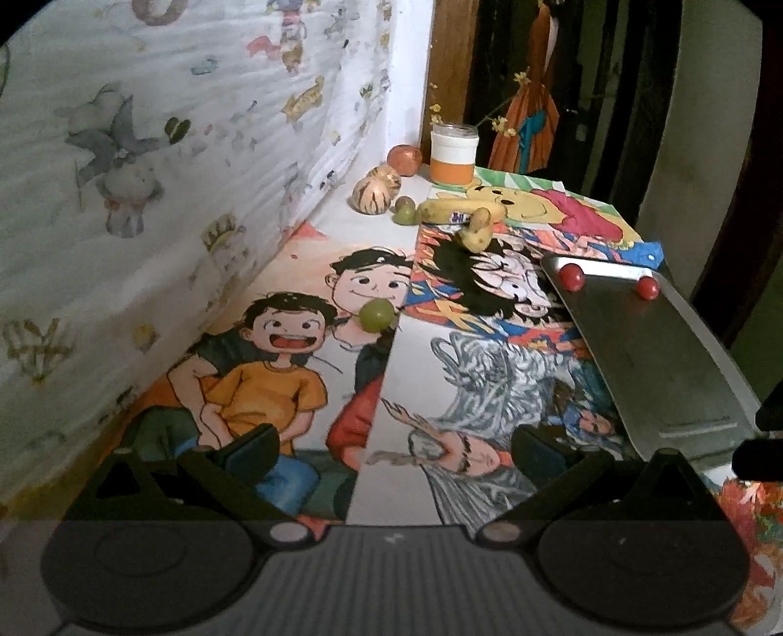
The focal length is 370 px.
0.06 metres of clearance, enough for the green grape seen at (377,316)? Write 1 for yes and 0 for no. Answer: 1
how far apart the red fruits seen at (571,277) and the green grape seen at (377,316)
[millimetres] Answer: Estimated: 224 millimetres.
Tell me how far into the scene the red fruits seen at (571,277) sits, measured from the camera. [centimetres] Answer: I'd say 35.8 centimetres.
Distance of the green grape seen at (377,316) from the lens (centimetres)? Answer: Looks like 27.9 centimetres.
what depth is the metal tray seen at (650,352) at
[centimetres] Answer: Depth: 29.5 centimetres.
